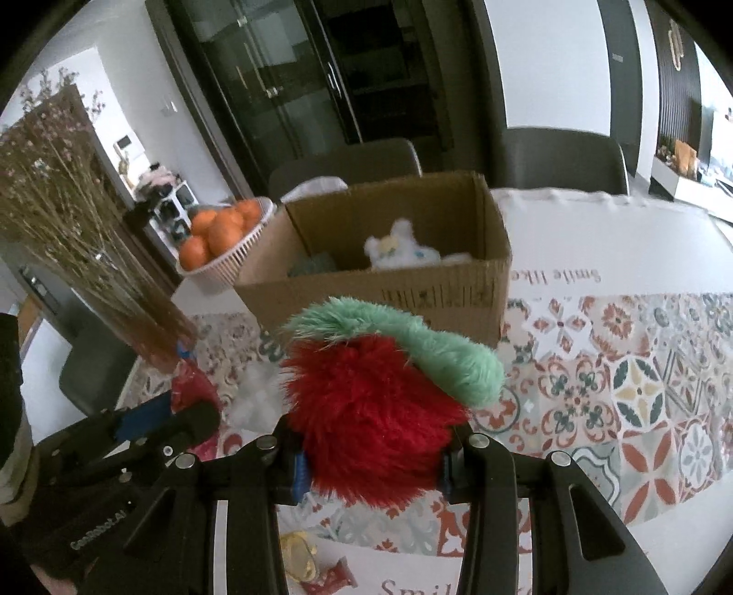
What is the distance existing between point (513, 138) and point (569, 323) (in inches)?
17.27

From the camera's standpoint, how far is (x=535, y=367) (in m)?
0.263

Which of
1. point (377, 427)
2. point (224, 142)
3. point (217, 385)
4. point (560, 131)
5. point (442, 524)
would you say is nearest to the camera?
point (377, 427)

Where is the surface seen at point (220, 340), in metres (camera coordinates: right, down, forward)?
(-0.252, 0.042, 0.424)

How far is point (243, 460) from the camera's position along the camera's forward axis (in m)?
0.067

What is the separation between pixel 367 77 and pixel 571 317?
1478mm

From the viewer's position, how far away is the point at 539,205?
0.434 m

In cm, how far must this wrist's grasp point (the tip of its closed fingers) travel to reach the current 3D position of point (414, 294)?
9.4

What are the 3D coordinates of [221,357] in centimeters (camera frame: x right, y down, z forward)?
(-23.6, 6.6, 39.9)

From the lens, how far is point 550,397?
23.8 centimetres

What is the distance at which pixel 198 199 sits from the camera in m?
1.526

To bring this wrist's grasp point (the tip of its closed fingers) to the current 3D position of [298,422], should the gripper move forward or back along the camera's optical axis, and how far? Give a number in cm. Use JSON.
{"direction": "back", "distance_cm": 4.9}

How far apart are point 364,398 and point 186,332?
1.567 feet

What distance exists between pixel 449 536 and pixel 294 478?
21.2 centimetres

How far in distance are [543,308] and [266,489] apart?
34.9 centimetres

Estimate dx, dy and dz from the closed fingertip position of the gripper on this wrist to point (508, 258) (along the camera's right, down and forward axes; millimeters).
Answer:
(90, -74, 39)

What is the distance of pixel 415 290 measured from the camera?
0.649ft

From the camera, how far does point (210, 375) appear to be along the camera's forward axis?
0.380 metres

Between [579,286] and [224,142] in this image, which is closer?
[579,286]

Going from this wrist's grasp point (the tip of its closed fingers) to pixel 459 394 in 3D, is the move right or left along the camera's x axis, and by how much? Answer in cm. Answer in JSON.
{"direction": "right", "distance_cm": 2.5}

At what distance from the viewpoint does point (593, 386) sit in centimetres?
22.5

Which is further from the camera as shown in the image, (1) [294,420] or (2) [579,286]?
(2) [579,286]

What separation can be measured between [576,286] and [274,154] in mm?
1635

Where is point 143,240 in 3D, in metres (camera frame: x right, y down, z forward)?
(-1.567, -0.518, 1.427)

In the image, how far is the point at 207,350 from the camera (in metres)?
0.418

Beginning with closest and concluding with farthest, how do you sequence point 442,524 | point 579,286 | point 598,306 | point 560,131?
point 442,524
point 598,306
point 579,286
point 560,131

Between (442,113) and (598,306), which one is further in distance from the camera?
(442,113)
